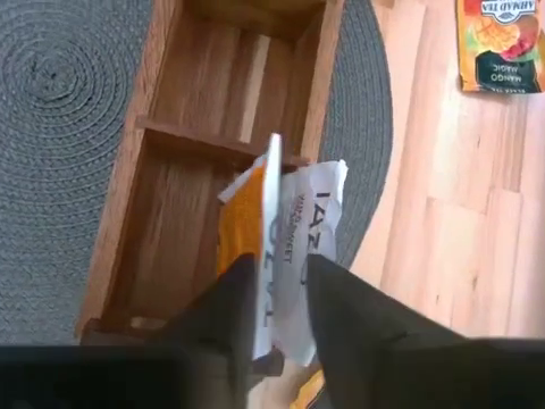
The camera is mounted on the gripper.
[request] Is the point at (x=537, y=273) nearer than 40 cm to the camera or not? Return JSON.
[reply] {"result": true}
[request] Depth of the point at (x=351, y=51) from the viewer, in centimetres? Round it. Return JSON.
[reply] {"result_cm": 22}
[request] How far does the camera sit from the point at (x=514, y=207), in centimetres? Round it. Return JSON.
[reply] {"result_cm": 25}
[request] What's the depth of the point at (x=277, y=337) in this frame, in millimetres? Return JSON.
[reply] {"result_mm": 115}
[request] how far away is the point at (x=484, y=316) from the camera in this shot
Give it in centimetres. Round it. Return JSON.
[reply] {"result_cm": 24}
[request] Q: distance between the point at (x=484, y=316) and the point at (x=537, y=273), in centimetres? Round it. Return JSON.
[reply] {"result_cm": 5}
